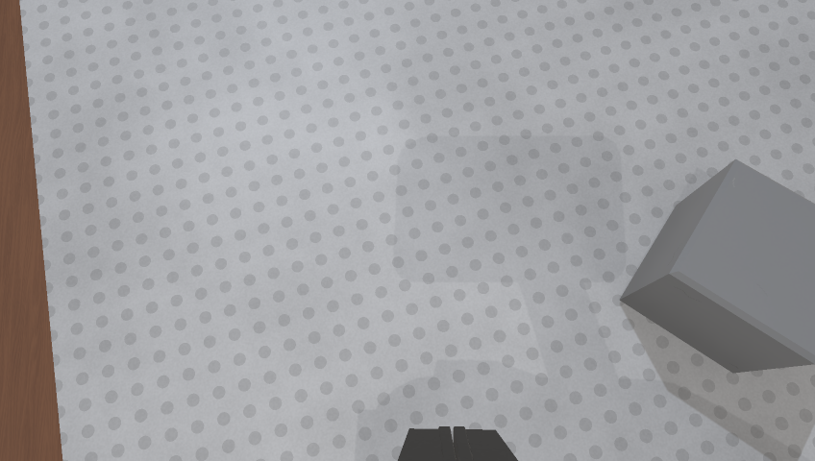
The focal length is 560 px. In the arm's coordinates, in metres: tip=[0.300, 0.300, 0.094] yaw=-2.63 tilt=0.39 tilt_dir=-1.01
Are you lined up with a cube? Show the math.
Cube: pixel (734, 273)
Spot straight below the gripper: (438, 441)
Gap right in the picture ~ 0.077 m
Gap up in the picture ~ 0.045 m
Picture right, in the arm's axes = (cos(yaw), sin(yaw)) = (cos(-2.63), sin(-2.63)) = (-0.872, -0.490)
Picture up, in the arm's axes = (-sin(yaw), cos(yaw)) = (0.490, -0.872)
Move = gap right * picture right + gap up * picture up = 0.077 * (-0.872, -0.490) + 0.045 * (0.490, -0.872) = (-0.045, -0.077) m
Target = tip + move = (0.300, 0.300) + (-0.045, -0.077) = (0.255, 0.223) m
Distance to move = sqrt((-0.045)**2 + (-0.077)**2) = 0.089 m
Lined up (within 0.02 m)? 0.089 >= 0.02, so no
